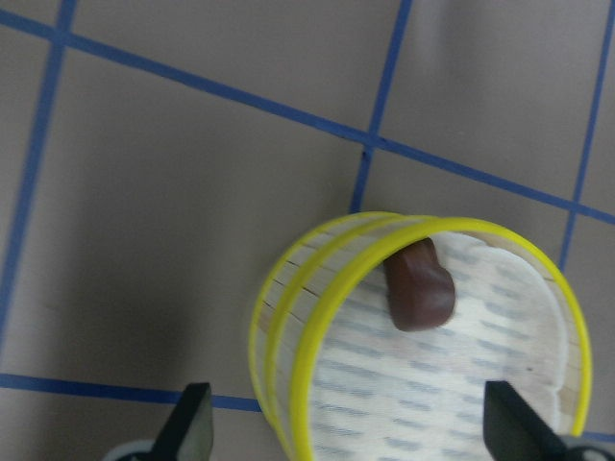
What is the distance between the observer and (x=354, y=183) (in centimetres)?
38.0

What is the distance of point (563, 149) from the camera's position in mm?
454

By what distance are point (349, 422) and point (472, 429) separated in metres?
0.103

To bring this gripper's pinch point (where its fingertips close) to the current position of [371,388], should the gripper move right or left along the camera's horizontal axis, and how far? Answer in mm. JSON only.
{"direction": "right", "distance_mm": 28}

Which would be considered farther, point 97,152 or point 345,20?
point 345,20

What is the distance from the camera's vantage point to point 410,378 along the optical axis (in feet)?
1.017

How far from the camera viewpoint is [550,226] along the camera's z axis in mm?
454

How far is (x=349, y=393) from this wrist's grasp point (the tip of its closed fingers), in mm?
143

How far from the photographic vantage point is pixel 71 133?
1.017 ft

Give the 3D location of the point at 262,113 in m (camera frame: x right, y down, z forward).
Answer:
(-0.039, -0.092, 0.352)

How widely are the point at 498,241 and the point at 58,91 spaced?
31.6 cm

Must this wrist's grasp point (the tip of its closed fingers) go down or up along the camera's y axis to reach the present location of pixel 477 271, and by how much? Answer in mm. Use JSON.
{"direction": "up", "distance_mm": 28}

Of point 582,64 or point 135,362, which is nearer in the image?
point 135,362

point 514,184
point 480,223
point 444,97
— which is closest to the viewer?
point 480,223

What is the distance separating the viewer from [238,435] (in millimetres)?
361

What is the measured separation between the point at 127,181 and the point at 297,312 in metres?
0.160

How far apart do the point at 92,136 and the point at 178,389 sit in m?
0.198

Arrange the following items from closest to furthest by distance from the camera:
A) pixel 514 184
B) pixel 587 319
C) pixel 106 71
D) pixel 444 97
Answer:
pixel 106 71 → pixel 444 97 → pixel 514 184 → pixel 587 319

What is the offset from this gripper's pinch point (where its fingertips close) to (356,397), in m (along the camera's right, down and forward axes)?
(0.018, 0.053, 0.136)

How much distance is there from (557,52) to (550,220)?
169 mm

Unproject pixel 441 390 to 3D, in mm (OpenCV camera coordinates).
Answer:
(93, 116, 319)

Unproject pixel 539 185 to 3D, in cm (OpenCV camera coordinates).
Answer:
(22.9, -4.4, 44.7)

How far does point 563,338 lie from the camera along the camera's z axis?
32.3 cm

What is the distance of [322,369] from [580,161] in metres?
0.364

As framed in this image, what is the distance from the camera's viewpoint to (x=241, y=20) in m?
0.343

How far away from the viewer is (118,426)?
0.331 metres

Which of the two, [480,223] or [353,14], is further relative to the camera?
[353,14]
